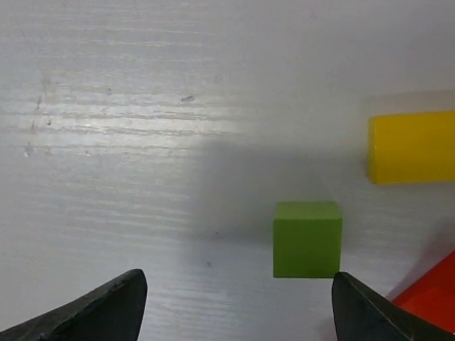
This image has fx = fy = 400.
- To centre the green cube at x=306, y=226 in a zoomed-in view, which direction should the image itself be dragged, right or left?
- left
- Would lifting the green cube at x=306, y=226 straight up in the picture leave it on the left side of the image?
- no
